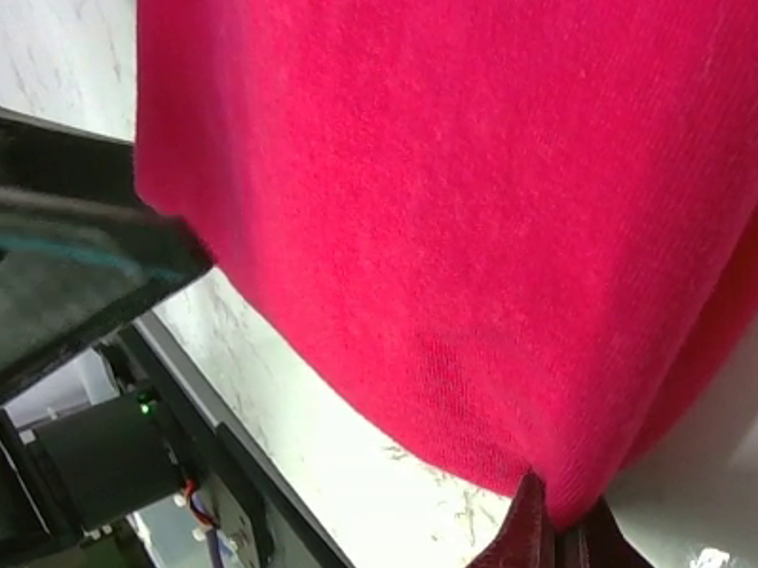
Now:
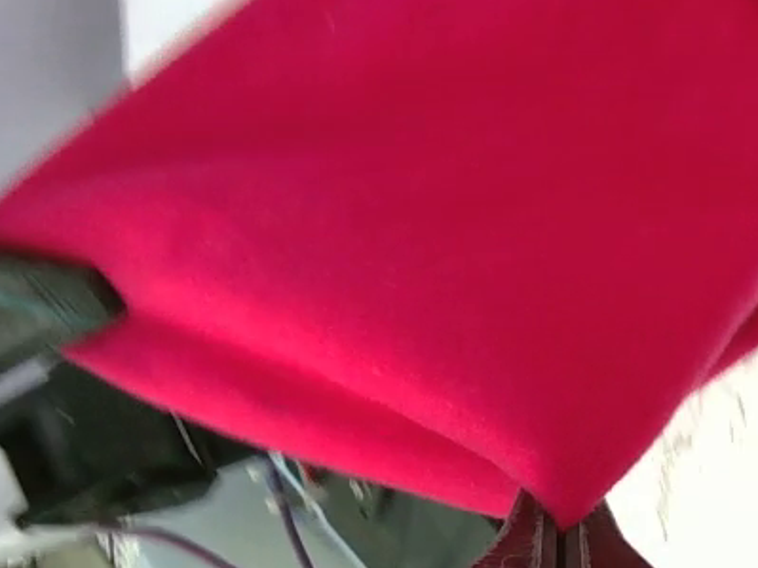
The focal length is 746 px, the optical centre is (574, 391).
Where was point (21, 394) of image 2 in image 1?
out of view
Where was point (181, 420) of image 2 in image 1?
[26, 487]
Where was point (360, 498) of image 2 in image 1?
[251, 547]
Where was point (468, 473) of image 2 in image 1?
moved
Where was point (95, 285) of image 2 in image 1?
moved
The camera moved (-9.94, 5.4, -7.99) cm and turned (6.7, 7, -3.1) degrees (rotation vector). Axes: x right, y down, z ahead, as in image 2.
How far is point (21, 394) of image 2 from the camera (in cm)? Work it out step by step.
Same point in image 1: out of view, so can't triangulate
Depth by eye: about 34.8 cm
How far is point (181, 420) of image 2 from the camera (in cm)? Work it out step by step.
Same point in image 1: (26, 487)
Lens distortion: too large to triangulate
Depth by eye: about 39.2 cm
